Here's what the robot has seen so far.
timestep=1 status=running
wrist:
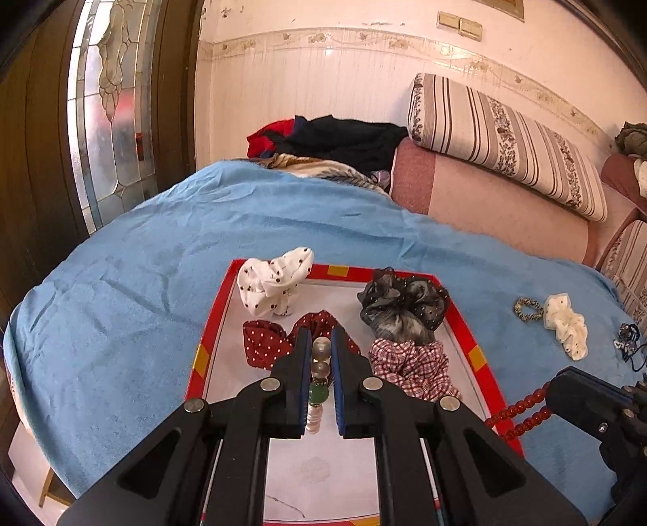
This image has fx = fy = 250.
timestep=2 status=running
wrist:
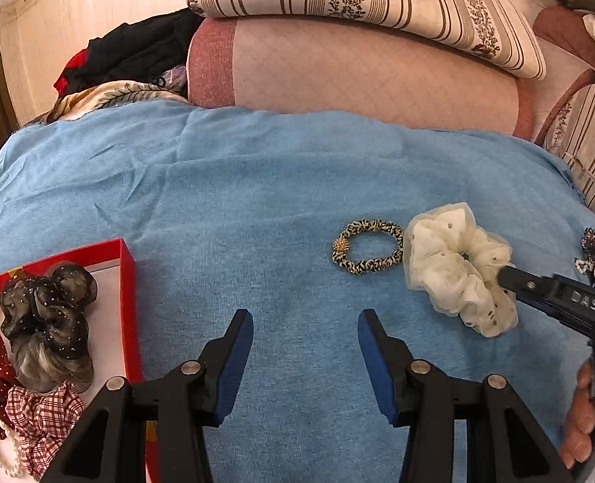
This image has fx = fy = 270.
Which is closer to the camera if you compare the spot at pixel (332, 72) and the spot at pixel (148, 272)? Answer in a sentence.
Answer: Depth-wise, of the spot at pixel (332, 72) and the spot at pixel (148, 272), the nearer is the spot at pixel (148, 272).
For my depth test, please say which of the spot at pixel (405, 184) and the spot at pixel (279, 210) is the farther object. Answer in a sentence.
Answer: Between the spot at pixel (405, 184) and the spot at pixel (279, 210), the object deeper in the scene is the spot at pixel (405, 184).
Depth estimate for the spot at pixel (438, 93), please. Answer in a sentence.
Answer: The distance between the lens and the spot at pixel (438, 93) is 0.410m.
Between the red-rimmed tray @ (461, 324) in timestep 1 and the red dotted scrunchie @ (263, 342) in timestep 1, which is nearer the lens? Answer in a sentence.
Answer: Comparing the red dotted scrunchie @ (263, 342) in timestep 1 with the red-rimmed tray @ (461, 324) in timestep 1, the nearer to the camera is the red dotted scrunchie.
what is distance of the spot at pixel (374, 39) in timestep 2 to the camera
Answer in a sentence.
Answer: The spot at pixel (374, 39) in timestep 2 appears at a camera distance of 0.360m.
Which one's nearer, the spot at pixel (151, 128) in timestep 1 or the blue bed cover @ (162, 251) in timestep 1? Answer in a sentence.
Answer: Of the spot at pixel (151, 128) in timestep 1 and the blue bed cover @ (162, 251) in timestep 1, the shallower in depth is the blue bed cover @ (162, 251) in timestep 1.
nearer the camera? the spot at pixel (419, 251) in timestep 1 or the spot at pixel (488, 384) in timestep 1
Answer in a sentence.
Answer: Comparing the spot at pixel (419, 251) in timestep 1 and the spot at pixel (488, 384) in timestep 1, the smaller distance from the camera belongs to the spot at pixel (488, 384) in timestep 1.
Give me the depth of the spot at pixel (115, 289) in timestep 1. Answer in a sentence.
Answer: From the lens, the spot at pixel (115, 289) in timestep 1 is about 0.245m away.
